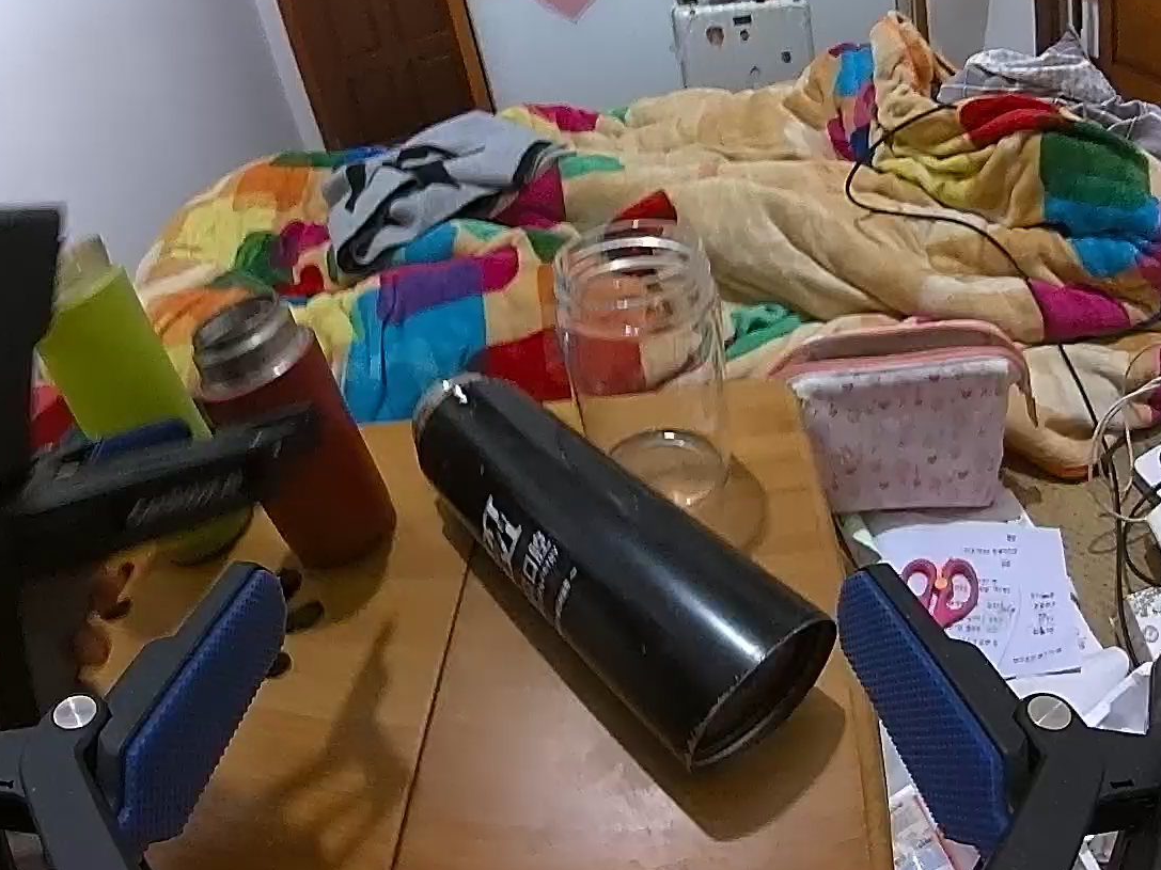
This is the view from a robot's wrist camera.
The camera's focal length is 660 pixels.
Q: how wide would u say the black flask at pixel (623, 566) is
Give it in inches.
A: I'd put it at 2.3 in.
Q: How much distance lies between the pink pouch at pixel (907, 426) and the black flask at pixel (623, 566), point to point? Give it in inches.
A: Straight line: 13.1 in.
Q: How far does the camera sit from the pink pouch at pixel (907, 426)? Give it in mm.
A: I'd say 434 mm.
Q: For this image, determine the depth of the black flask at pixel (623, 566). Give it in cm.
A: 20.0 cm.
